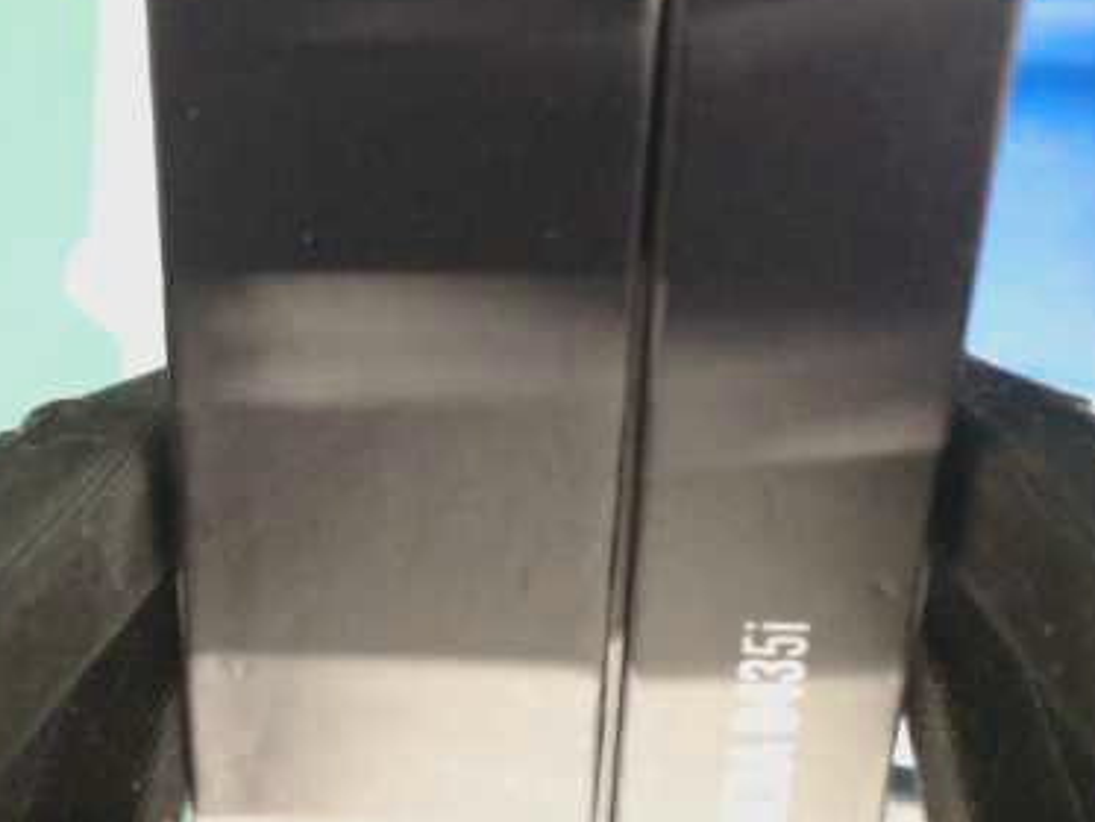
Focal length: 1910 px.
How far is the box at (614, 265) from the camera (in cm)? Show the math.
Physical size ≈ 4.6 cm
Edges: (165, 265), (973, 265)
Size in the image = 973 − 165 = 808 px
Distance = focal length × physical size / size in the image = 1910 × 4.6 / 808 = 10.9 cm
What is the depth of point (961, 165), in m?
0.106
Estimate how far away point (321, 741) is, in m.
0.127
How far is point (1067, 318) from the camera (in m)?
0.409
